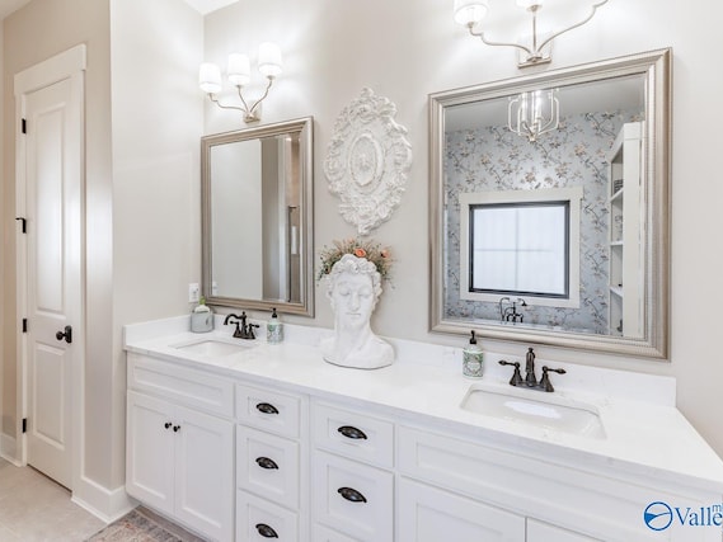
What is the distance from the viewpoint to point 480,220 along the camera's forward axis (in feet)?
5.68

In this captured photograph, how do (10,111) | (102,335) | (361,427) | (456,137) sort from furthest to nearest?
(10,111)
(102,335)
(456,137)
(361,427)

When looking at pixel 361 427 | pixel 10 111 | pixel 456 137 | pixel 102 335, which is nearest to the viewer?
pixel 361 427

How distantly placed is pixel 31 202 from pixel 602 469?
322 centimetres

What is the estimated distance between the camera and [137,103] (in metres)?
2.13

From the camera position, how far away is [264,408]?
162cm

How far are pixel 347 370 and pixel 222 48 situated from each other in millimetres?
2104

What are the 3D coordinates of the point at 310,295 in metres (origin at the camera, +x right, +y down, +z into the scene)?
(-0.27, 0.13, 2.13)

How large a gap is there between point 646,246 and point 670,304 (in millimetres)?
212

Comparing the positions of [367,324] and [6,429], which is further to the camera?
[6,429]

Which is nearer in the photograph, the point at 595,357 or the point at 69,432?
the point at 595,357

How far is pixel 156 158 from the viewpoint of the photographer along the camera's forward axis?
7.35 feet

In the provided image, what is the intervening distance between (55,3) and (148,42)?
2.34ft

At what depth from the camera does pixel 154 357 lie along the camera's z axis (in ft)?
6.47

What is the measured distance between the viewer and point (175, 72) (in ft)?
7.67

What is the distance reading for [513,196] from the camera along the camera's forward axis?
1.67m

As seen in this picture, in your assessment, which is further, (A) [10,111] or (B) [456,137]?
(A) [10,111]

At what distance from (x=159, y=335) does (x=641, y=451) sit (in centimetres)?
223

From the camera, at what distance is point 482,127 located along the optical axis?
1707 millimetres

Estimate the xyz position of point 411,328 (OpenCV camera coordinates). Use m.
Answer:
(0.23, 0.27, 1.88)

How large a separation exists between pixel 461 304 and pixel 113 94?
204cm

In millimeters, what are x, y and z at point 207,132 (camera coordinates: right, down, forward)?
(-984, -884, 2515)

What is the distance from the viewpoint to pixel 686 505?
1.00 meters
